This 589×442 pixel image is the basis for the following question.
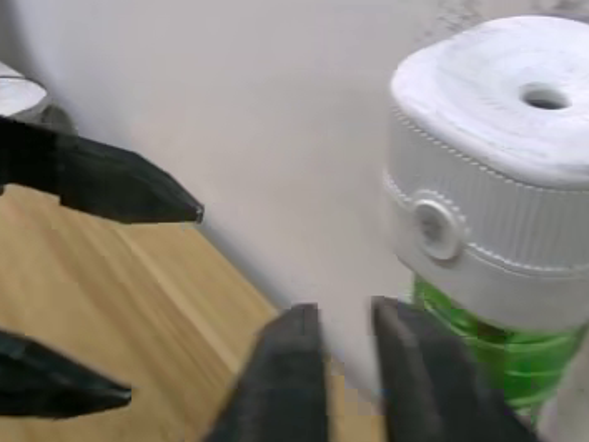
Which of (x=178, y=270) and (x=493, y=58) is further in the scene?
(x=178, y=270)

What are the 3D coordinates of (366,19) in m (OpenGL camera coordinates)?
(0.030, 0.083, -0.270)

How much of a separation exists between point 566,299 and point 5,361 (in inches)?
5.08

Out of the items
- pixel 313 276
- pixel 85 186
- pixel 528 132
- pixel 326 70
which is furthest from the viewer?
pixel 313 276

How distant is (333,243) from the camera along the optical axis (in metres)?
0.370

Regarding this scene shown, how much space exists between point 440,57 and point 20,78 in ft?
2.520

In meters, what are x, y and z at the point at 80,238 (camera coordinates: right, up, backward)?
(-0.172, -0.015, -0.520)

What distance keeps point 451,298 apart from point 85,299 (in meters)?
0.374

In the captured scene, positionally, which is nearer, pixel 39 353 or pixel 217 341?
pixel 39 353

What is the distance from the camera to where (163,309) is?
0.451 meters

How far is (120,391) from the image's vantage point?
163 millimetres

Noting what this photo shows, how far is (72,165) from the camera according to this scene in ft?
0.710

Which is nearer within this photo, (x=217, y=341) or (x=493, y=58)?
(x=493, y=58)

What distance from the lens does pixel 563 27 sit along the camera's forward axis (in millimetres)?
155

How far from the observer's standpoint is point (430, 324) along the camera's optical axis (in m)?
0.087

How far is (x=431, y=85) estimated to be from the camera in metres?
0.131

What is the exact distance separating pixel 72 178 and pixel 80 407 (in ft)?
0.287

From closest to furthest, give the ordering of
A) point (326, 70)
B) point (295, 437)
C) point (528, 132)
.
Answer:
point (295, 437) < point (528, 132) < point (326, 70)

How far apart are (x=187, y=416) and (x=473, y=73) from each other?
0.986 feet

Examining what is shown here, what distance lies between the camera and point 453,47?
147mm

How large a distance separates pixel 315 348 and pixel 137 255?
43.8 centimetres

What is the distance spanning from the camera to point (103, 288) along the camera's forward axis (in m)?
0.471

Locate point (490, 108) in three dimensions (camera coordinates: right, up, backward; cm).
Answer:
(3.7, 2.1, -12.4)
